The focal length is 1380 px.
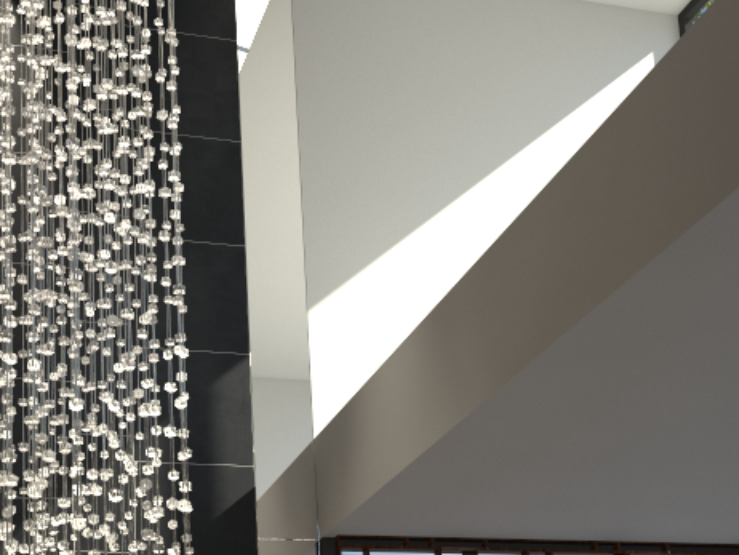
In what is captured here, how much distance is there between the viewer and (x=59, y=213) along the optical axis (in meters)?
5.38

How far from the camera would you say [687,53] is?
12.1ft

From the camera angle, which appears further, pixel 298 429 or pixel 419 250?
pixel 419 250

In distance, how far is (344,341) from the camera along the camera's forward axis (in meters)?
6.87

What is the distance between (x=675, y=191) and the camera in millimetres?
3661

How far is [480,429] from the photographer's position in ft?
16.4

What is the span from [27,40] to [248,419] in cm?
207

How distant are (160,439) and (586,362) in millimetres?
2600

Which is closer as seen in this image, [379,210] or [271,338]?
[271,338]

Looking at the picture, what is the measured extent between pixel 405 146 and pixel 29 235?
290cm

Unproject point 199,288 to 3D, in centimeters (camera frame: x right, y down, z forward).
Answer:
(-82, 6, 674)

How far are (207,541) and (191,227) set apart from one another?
5.10ft

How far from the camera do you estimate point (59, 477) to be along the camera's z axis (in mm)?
6138

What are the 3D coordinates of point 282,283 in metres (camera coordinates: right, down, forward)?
(-0.43, 0.04, 6.89)

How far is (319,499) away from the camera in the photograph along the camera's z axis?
645cm

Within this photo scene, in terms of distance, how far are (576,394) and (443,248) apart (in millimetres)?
2656

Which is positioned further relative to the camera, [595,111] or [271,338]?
[595,111]

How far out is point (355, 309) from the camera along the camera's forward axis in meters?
6.97

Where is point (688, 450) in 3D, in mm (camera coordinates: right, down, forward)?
(1248, 669, 5379)

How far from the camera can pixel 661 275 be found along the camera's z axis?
3.83m

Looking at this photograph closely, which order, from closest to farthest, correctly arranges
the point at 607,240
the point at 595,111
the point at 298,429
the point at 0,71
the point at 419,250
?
the point at 607,240, the point at 0,71, the point at 298,429, the point at 419,250, the point at 595,111

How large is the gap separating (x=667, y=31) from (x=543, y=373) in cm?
434

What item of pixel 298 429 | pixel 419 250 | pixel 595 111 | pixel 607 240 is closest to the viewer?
pixel 607 240
